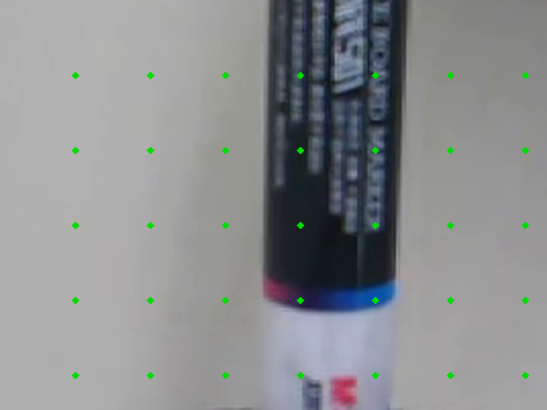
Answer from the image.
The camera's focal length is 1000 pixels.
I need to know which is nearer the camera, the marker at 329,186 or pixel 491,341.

marker at 329,186

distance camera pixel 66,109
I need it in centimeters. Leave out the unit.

16.3

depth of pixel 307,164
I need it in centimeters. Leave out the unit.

9.4

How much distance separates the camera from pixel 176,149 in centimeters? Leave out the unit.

16.4

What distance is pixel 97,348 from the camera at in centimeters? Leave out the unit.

17.8

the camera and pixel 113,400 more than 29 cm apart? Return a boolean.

False

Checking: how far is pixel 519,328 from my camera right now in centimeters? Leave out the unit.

17.1

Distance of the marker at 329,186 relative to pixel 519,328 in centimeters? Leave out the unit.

8.8

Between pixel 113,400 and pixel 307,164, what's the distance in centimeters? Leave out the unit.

10.1

